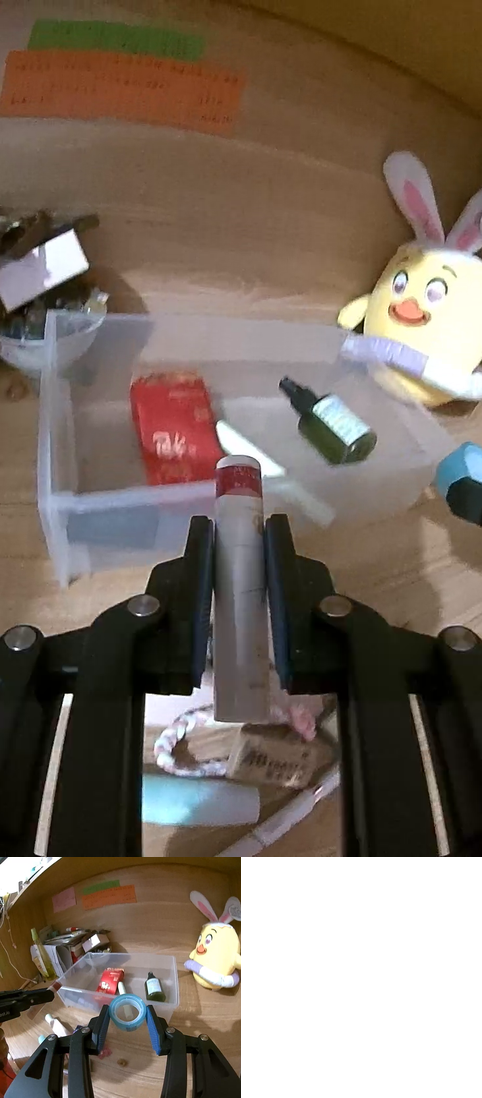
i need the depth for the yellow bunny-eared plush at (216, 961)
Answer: Around 181mm.
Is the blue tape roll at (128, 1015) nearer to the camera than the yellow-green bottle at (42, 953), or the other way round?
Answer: The blue tape roll is the nearer one.
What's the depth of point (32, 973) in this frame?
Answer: About 440mm.
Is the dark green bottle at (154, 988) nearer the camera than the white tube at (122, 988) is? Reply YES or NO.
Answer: YES
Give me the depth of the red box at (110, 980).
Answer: Roughly 305mm from the viewpoint.
